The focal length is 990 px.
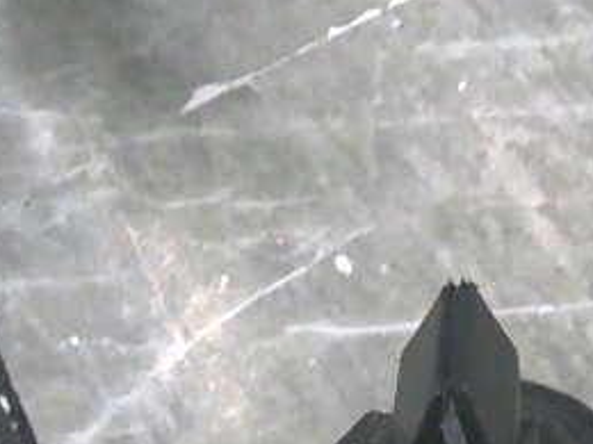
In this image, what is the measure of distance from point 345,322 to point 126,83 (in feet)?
0.432

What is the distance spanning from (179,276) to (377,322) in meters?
0.079

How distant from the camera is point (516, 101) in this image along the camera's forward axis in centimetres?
37.6

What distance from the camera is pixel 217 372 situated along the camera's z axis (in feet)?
1.250

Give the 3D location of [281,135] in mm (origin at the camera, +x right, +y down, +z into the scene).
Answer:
(-4, -33, 396)

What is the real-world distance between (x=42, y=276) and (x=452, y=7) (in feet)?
0.624

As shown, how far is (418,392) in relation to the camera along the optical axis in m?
0.128

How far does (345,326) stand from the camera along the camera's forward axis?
14.67 inches

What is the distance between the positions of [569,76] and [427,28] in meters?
0.058

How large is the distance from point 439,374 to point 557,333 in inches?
9.51

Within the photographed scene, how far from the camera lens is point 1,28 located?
0.437 metres

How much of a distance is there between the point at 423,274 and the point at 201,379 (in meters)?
0.092

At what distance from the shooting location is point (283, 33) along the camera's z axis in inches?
15.98

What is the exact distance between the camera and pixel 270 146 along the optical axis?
397 millimetres

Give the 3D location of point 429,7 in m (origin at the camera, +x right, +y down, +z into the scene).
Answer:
(0.053, -0.083, 0.393)

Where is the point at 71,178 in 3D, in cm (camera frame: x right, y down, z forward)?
(-8.5, -1.6, 41.4)

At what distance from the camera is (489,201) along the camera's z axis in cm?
36.9

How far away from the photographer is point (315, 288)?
379 millimetres
